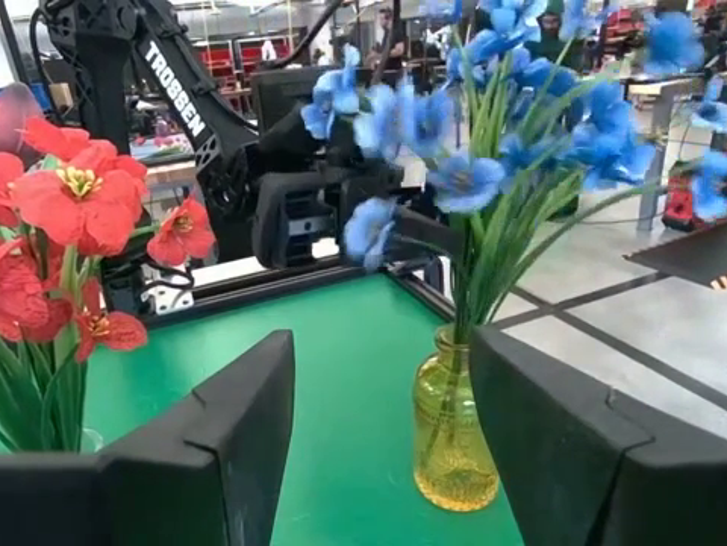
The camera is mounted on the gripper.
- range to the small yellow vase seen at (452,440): 34cm
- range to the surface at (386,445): 43cm
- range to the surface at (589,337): 223cm
